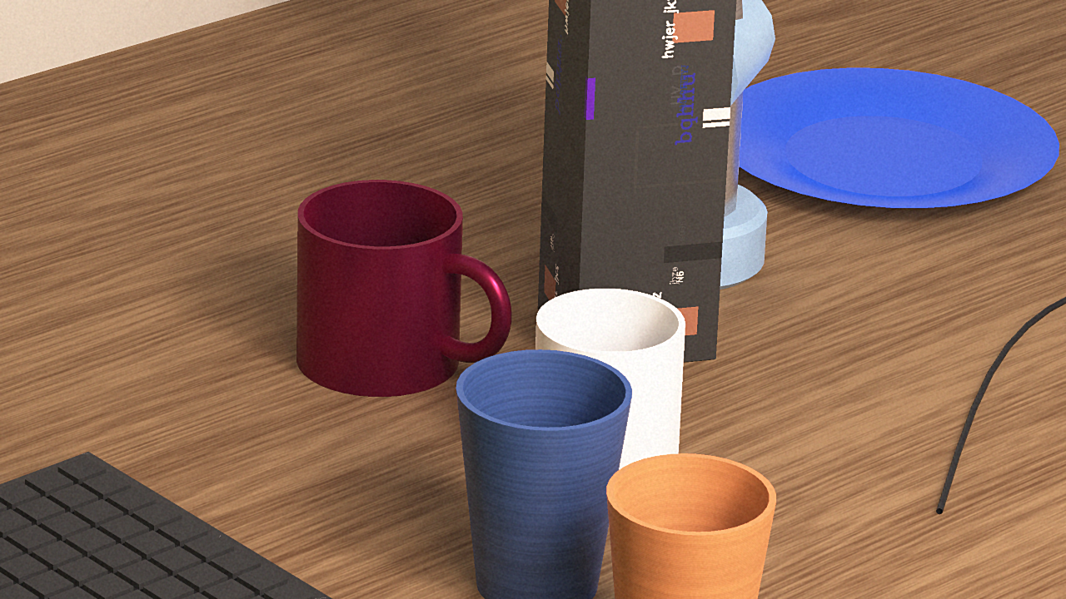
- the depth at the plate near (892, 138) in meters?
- Estimated at 2.35 meters.
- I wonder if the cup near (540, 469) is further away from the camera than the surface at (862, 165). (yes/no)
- no
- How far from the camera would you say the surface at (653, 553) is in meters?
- Approximately 1.74 meters.
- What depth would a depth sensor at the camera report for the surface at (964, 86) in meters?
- About 2.39 meters.
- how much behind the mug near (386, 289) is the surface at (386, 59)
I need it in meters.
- Roughly 0.41 meters farther from the camera.
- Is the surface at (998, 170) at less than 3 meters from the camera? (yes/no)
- yes
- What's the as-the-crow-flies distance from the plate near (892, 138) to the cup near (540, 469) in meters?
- approx 0.59 meters
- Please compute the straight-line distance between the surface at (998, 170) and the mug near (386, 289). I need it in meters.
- Roughly 0.43 meters.
